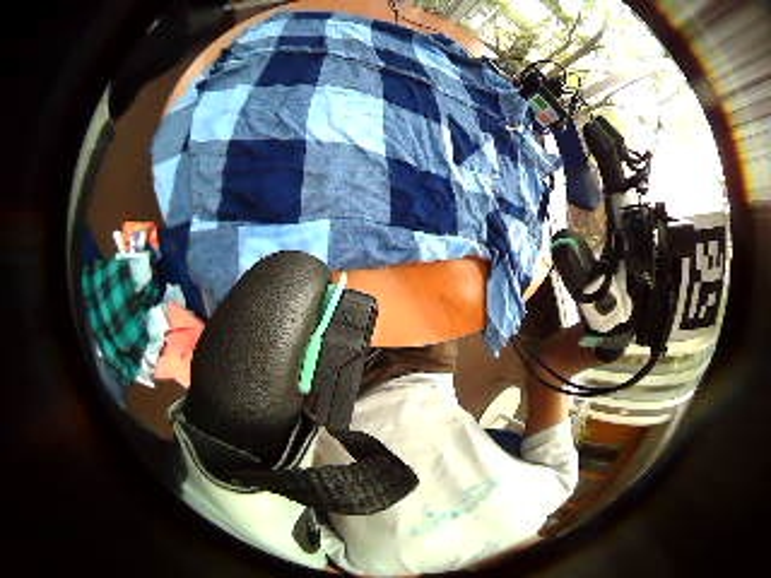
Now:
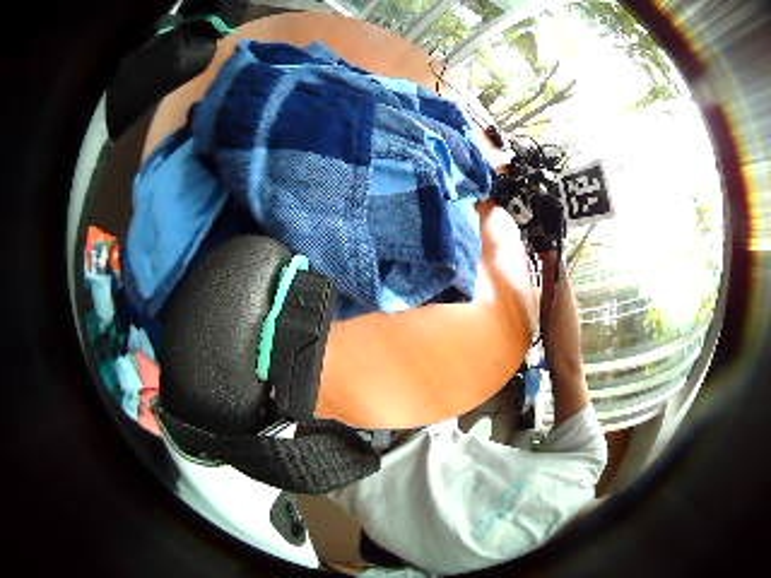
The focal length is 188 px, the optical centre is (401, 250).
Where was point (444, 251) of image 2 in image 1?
moved
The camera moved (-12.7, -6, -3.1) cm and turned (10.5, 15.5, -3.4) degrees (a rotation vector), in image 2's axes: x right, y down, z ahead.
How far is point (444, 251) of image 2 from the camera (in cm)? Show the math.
Same point in image 1: it moved, so can't triangulate
Estimated depth ≈ 9.7 cm
